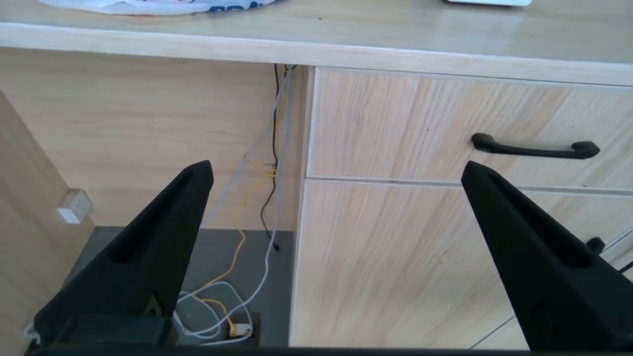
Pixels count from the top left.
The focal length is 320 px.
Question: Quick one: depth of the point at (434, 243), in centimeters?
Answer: approximately 44.7 centimeters

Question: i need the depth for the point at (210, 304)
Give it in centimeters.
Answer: approximately 107.7 centimeters

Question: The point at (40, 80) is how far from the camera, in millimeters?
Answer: approximately 798 millimeters

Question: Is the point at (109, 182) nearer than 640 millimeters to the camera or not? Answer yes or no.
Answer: no

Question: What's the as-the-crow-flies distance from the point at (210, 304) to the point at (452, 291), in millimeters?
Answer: approximately 810 millimeters

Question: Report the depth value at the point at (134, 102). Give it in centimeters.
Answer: approximately 84.6 centimeters

